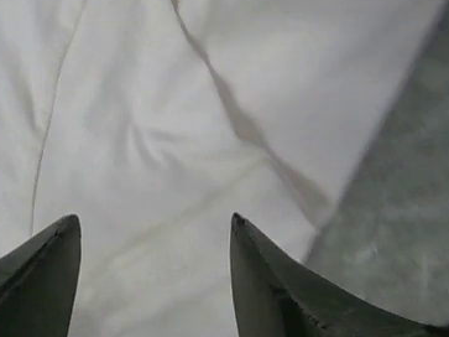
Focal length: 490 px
Query: Estimate how far the white cloth @ [151, 55] sits to the left or right of the gripper tips.
Result: Left 0.4 centimeters
Query: After going 20 centimeters forward, am I still short of the white cloth @ [151, 55]?
a) Yes
b) No
Result: b
